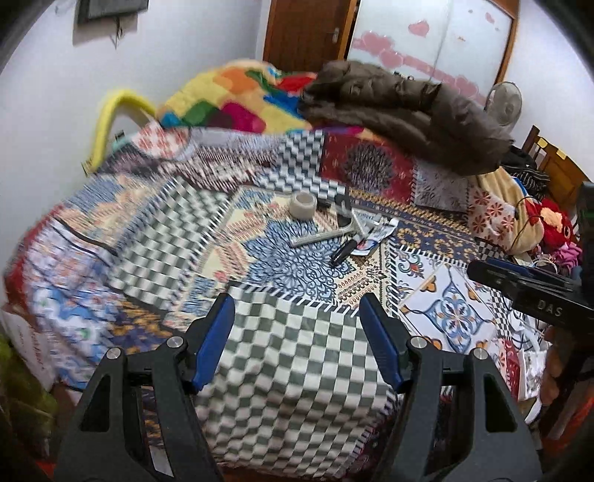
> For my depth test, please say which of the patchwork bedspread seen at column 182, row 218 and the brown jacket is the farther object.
brown jacket
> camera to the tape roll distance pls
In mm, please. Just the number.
305
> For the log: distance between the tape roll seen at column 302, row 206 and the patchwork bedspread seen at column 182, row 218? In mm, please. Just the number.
173
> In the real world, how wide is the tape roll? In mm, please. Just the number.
36
